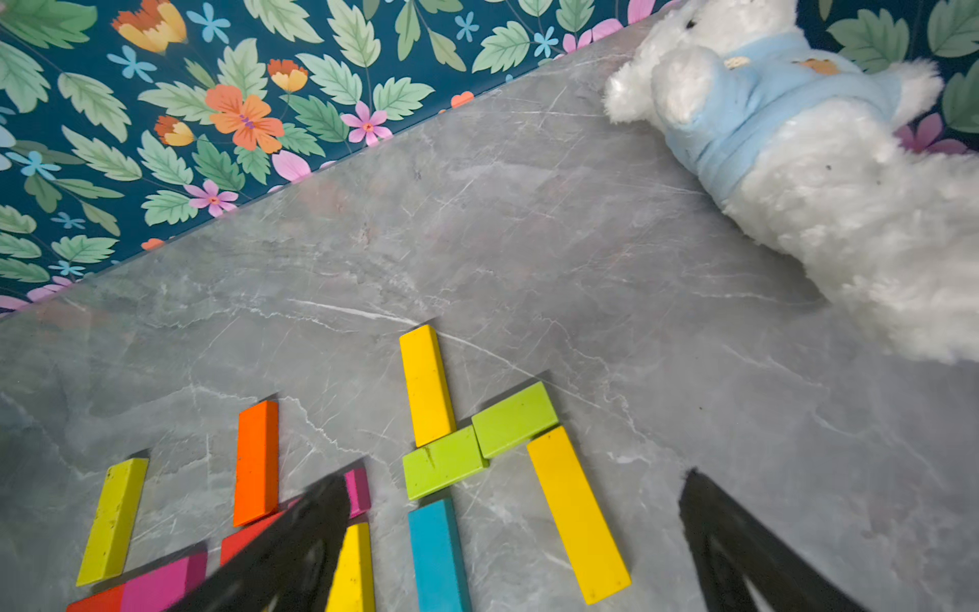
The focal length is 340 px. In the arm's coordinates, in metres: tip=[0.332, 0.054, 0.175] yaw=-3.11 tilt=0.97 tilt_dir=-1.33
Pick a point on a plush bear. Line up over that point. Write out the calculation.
Plush bear: at (795, 158)
Spot straight below the gripper: (568, 494)
Gap right in the picture: about 0.149 m
Gap up in the picture: about 0.159 m
Picture right, in the arm's axes = (cos(yaw), sin(yaw)) = (cos(-3.11), sin(-3.11)) = (-1.000, -0.032)
Picture up, in the arm's axes = (-sin(yaw), cos(yaw)) = (0.032, -1.000)
Move = gap right * picture right + gap up * picture up = 0.149 * (-1.000, -0.032) + 0.159 * (0.032, -1.000) = (-0.144, -0.164) m
Goal = tip + move = (0.332, 0.054) + (-0.144, -0.164) = (0.188, -0.110) m
Length of the move = sqrt((-0.144)^2 + (-0.164)^2) = 0.218 m
Lined up already (within 0.02 m)? 0.218 >= 0.02, so no
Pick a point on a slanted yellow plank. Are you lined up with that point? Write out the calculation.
Slanted yellow plank: at (576, 512)
Spot straight below the gripper: (568, 494)
Gap right in the picture: about 0.005 m
Gap up in the picture: about -0.009 m
Picture right, in the arm's axes = (cos(yaw), sin(yaw)) = (cos(-3.11), sin(-3.11)) = (-1.000, -0.032)
Picture up, in the arm's axes = (-sin(yaw), cos(yaw)) = (0.032, -1.000)
Move = gap right * picture right + gap up * picture up = 0.005 * (-1.000, -0.032) + (-0.009) * (0.032, -1.000) = (-0.005, 0.009) m
Goal = tip + move = (0.332, 0.054) + (-0.005, 0.009) = (0.327, 0.063) m
Length of the move = sqrt((-0.005)^2 + 0.009^2) = 0.010 m
Lined up (within 0.02 m)? 0.010 < 0.02, so yes
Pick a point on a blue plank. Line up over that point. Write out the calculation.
Blue plank: at (438, 556)
Spot straight below the gripper: (568, 494)
Gap right in the picture: about -0.090 m
Gap up in the picture: about -0.035 m
Picture right, in the arm's axes = (cos(yaw), sin(yaw)) = (cos(-3.11), sin(-3.11)) = (-1.000, -0.032)
Picture up, in the arm's axes = (-sin(yaw), cos(yaw)) = (0.032, -1.000)
Move = gap right * picture right + gap up * picture up = -0.090 * (-1.000, -0.032) + (-0.035) * (0.032, -1.000) = (0.089, 0.038) m
Goal = tip + move = (0.332, 0.054) + (0.089, 0.038) = (0.421, 0.092) m
Length of the move = sqrt(0.089^2 + 0.038^2) = 0.097 m
Lined up already (within 0.02 m)? 0.097 >= 0.02, so no
